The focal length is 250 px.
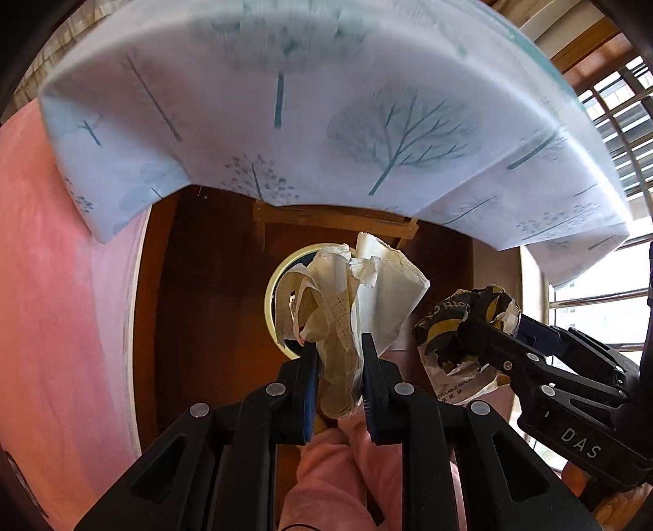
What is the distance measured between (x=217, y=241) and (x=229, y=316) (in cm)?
22.4

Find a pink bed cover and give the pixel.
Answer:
(61, 306)

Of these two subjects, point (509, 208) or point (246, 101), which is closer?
point (246, 101)

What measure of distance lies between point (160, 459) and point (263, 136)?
15.1 centimetres

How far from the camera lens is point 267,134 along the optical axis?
119 millimetres

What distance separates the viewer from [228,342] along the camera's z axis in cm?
65.5

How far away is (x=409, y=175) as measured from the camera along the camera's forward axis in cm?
15.2

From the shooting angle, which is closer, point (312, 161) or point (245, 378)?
point (312, 161)

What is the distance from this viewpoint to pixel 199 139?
0.116 m

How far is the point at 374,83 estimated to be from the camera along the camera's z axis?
0.281 ft

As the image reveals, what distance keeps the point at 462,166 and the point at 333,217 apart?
1.560ft

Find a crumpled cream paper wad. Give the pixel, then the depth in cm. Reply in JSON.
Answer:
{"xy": [359, 293], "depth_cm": 10.8}

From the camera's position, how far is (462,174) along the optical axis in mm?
143

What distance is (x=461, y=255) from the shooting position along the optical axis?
86.3 cm

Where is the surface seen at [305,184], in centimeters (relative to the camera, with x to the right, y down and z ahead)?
(-2.2, -6.7, 17.0)

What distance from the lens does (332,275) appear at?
0.333 ft

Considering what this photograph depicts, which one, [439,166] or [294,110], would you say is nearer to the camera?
[294,110]

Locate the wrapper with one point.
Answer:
[442, 330]

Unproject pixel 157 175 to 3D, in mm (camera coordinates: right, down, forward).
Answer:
(-139, -80, 146)

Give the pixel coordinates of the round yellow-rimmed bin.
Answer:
(272, 286)

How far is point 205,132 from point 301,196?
0.092 metres
